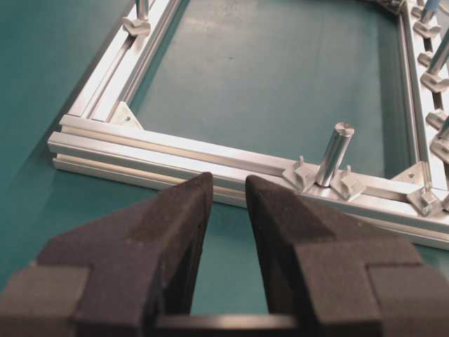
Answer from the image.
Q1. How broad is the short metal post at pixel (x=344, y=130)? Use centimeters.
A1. Best guess: 1.1 cm.

